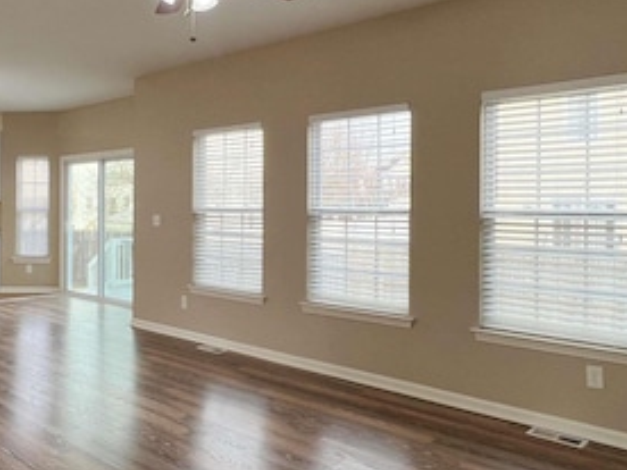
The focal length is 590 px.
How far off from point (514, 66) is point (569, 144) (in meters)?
0.57

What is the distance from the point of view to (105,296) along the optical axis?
780cm

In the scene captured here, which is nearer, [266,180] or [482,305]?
[482,305]

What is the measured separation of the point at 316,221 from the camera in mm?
4834

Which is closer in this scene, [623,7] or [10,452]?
[10,452]

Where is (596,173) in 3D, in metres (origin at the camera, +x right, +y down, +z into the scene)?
(1.55, -0.36, 3.68)

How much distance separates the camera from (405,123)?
4.35 metres

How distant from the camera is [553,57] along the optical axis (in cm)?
374

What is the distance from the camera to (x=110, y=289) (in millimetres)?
7840

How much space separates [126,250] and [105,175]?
3.53 ft

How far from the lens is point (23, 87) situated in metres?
6.31

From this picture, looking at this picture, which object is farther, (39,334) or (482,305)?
(39,334)

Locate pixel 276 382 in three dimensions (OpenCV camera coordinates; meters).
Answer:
(-0.33, 1.09, 4.50)

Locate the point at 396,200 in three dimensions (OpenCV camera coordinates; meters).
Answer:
(0.55, -0.26, 4.42)

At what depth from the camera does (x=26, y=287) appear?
835 centimetres

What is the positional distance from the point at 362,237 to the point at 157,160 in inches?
99.1

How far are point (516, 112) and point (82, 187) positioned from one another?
6.18 m

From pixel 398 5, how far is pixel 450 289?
6.42ft

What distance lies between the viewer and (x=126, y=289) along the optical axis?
25.7 ft

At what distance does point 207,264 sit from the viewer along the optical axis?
560 cm

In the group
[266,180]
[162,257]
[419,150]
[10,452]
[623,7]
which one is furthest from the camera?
[162,257]

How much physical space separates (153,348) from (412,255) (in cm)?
254

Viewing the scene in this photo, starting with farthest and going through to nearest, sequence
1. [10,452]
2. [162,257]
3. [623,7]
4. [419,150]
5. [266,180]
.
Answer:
1. [162,257]
2. [266,180]
3. [419,150]
4. [623,7]
5. [10,452]
